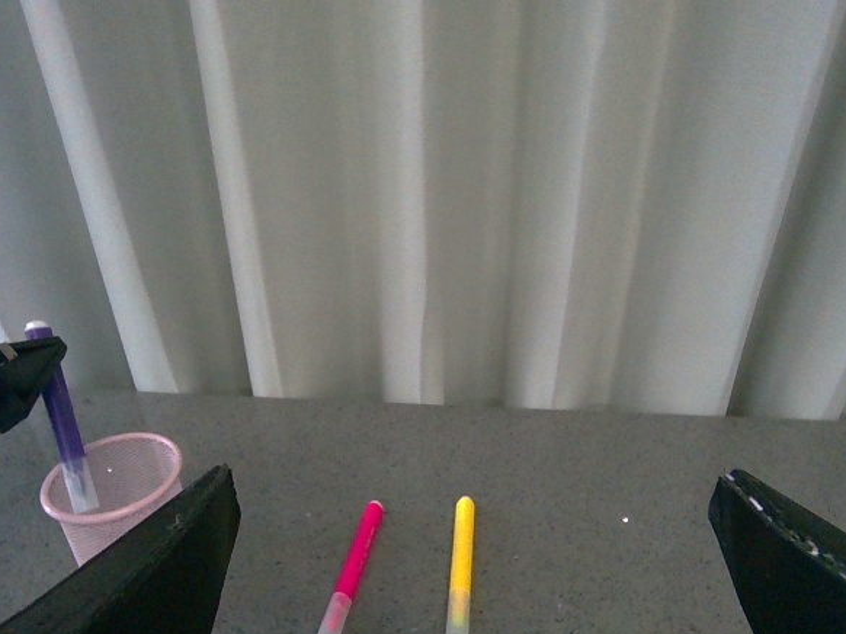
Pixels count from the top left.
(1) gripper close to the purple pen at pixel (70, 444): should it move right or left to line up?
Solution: left
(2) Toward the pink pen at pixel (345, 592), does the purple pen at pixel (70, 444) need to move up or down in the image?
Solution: down
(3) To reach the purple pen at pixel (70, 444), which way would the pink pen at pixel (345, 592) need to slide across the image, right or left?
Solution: left
